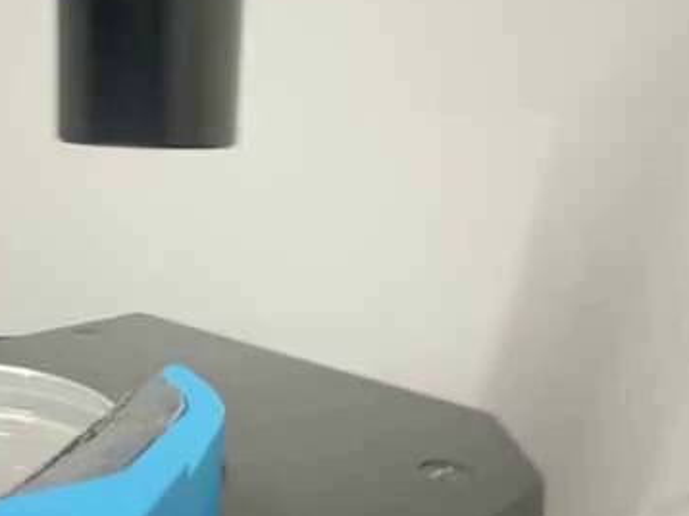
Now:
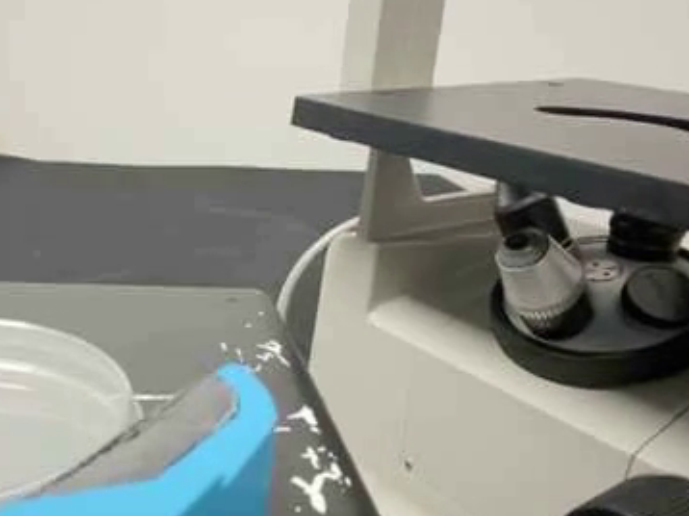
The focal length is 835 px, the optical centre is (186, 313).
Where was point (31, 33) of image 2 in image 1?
out of view
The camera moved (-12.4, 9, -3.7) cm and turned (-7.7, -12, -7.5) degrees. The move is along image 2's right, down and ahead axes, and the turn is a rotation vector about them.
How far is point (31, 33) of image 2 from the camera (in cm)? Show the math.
In image 1: out of view, so can't triangulate
Depth ~ 76.4 cm
